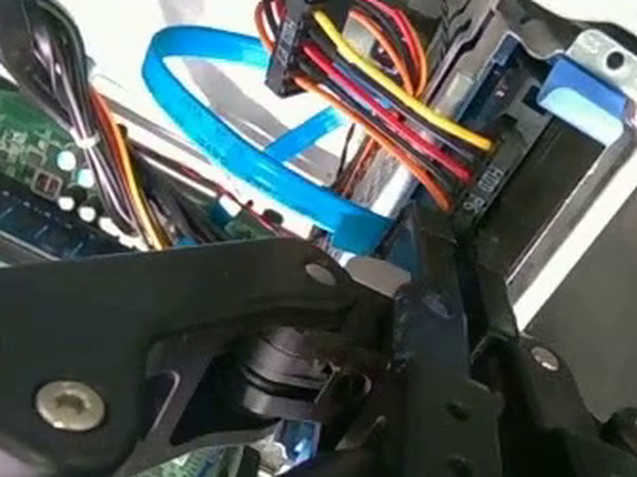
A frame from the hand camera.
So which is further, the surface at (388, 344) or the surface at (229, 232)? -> The surface at (229, 232), I'd say.
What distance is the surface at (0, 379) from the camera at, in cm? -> Somewhere near 7.2 cm.
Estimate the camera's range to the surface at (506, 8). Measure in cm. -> The camera is 15.9 cm from the surface at (506, 8).
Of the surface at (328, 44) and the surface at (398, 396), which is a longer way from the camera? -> The surface at (328, 44) lies farther out.
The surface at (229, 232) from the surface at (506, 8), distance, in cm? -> Just about 14.4 cm.
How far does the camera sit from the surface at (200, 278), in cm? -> About 9.8 cm.
